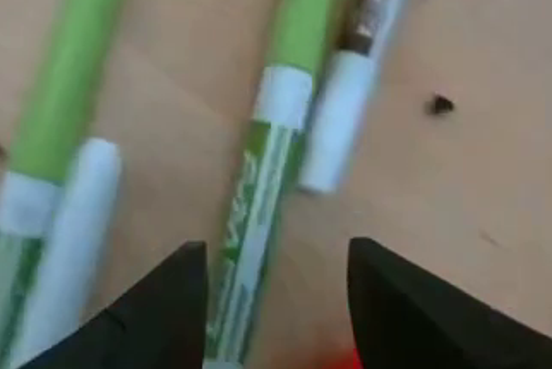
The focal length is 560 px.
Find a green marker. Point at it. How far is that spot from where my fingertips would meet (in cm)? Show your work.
Where the fingertips would meet: pixel (273, 260), depth ≈ 10.9 cm
Green marker: pixel (57, 108), depth ≈ 12.0 cm
Forward = object depth - fingertip depth = 12.0 - 10.9 = 1.1 cm
Right of the fingertips ≈ -4.5 cm
Down from the fingertips ≈ -3.1 cm
Straight-line distance = √(forward² + right² + down²) = √(1.1² + (-4.5)² + (-3.1)²) = 5.6 cm
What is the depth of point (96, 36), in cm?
12.0
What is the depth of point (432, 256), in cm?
13.3
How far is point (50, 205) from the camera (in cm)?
11.8
